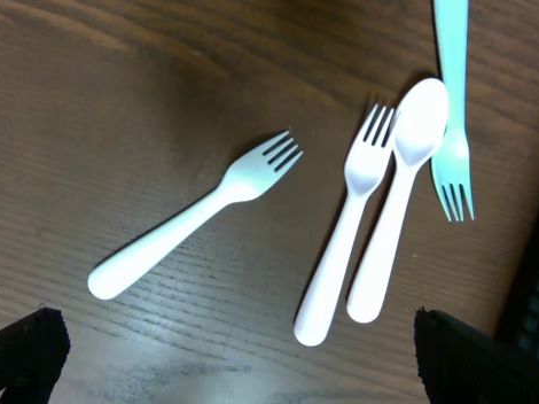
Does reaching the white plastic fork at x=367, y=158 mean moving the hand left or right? Going by the photo, right.
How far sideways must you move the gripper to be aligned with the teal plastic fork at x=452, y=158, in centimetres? 14.0 centimetres to the right.
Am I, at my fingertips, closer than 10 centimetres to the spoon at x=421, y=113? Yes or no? No.
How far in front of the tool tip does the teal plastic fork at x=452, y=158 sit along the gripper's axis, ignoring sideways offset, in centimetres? Roughly 15.5 centimetres ahead of the tips.
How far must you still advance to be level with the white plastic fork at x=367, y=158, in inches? Still 6.0 inches.
